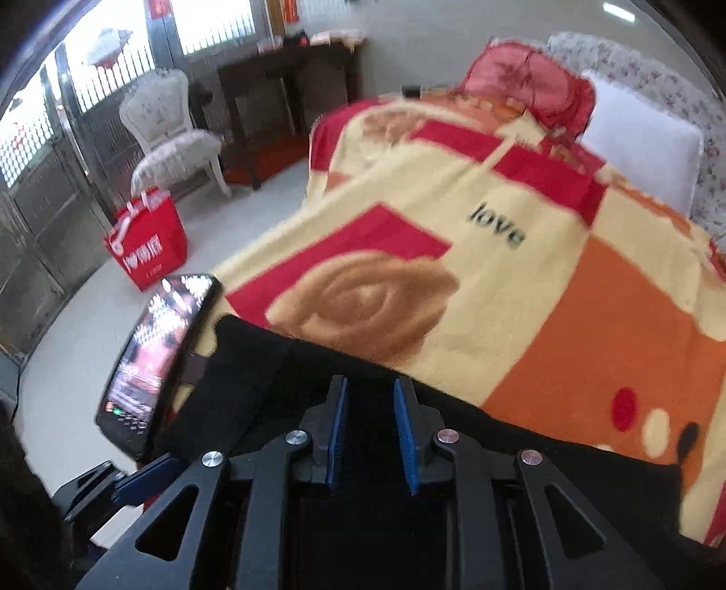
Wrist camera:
Question: Determine the distance from the spot at (x=221, y=412) to the spot at (x=318, y=117). (Unit: centimeters)
Answer: 221.0cm

Question: does the camera sit more than 350cm from the spot at (x=318, y=117)
Answer: no

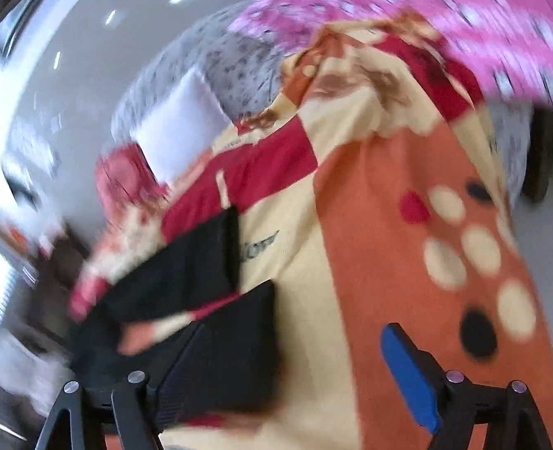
Question: Determine the distance from the spot at (x=139, y=212) to the spot at (x=98, y=123). (Unit: centimeters)
Answer: 76.9cm

Question: does the camera sit more than 40cm from the spot at (x=196, y=282)
Answer: no

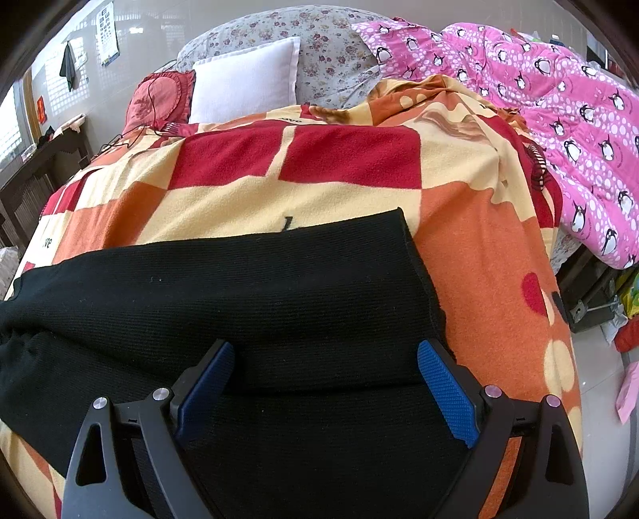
Question: Determine the distance from the spot at (x=512, y=242) to the spot at (x=229, y=269). (Unit: centimeters)
Answer: 19.1cm

Question: does the camera sit more than 5cm from the spot at (x=512, y=242)
Answer: yes

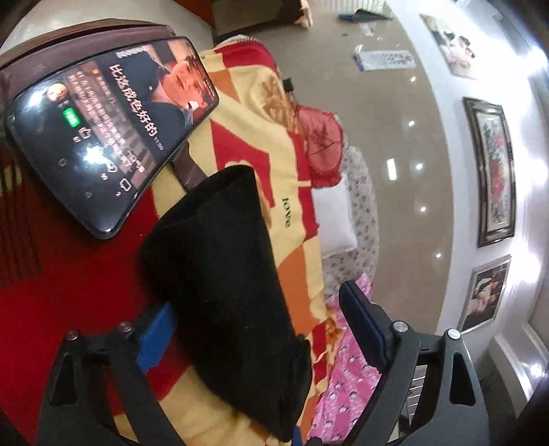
Question: Determine the distance from the spot at (x=313, y=268) to the spot at (x=402, y=84). (Unit: centimeters)
Answer: 156.9cm

Question: does the camera sit more than 200cm from the spot at (x=330, y=310)
Answer: no

